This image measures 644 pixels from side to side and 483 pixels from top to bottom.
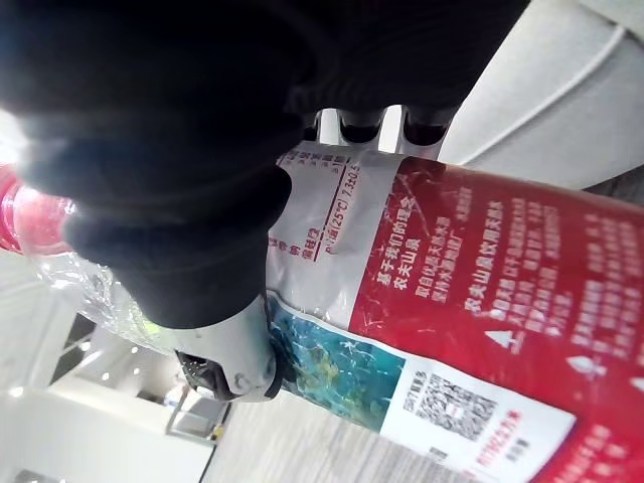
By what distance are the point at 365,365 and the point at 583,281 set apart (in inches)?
2.07

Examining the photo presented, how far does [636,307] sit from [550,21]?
0.908ft

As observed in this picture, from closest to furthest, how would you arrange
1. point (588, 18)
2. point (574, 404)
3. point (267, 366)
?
point (574, 404) → point (267, 366) → point (588, 18)

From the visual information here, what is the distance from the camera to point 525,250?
2.80 inches

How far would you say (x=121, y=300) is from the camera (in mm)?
110

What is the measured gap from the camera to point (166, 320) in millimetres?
66

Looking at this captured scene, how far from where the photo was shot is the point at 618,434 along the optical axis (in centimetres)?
6.1

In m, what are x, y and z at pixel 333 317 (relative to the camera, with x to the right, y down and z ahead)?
(0.005, 0.017, 0.078)

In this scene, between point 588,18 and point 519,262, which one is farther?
point 588,18

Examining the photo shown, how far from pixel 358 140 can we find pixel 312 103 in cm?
6.5

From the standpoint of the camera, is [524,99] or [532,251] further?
[524,99]

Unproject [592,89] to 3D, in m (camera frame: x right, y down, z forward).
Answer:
(0.243, -0.142, 0.260)

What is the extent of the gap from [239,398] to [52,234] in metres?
0.103

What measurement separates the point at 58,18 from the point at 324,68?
0.127 feet

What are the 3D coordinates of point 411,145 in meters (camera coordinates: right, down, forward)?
(0.041, -0.045, 0.128)

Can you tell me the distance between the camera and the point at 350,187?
0.085 meters

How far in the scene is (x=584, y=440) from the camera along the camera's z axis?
6.4 cm

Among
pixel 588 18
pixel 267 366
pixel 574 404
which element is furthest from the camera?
pixel 588 18

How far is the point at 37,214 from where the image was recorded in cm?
12.7

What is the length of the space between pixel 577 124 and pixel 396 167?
12.73 inches

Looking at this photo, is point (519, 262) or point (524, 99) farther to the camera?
point (524, 99)

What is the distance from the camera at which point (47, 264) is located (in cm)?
12.5

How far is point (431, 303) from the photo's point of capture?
7.3 centimetres
